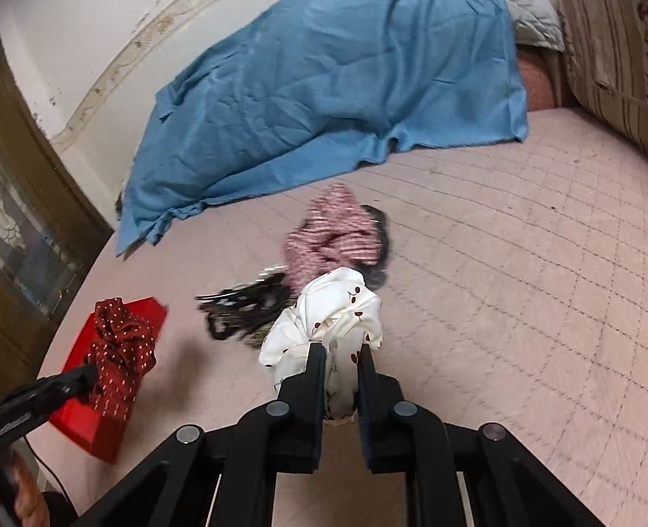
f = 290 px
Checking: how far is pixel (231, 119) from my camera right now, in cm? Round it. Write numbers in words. Forty-eight centimetres
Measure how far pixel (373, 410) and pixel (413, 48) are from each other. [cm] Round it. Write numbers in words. Fifty centimetres
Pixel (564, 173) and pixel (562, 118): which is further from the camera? Pixel (562, 118)
